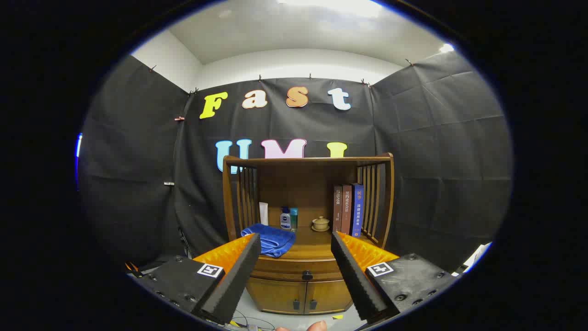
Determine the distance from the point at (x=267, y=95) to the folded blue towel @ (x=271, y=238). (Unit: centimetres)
Looks like 131.6cm.
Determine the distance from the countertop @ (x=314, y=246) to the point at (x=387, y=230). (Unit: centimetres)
About 29.6cm.
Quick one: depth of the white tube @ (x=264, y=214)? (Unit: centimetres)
72.7cm.
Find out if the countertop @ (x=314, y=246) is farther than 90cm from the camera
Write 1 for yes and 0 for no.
0
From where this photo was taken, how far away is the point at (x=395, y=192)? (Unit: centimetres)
Close to 96.6cm.
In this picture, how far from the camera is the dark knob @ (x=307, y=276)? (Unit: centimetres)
The depth is 41.6cm.
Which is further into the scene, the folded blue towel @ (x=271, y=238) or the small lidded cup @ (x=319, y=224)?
Probably the small lidded cup.
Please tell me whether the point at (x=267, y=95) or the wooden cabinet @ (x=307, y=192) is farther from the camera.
I'd go with the point at (x=267, y=95).
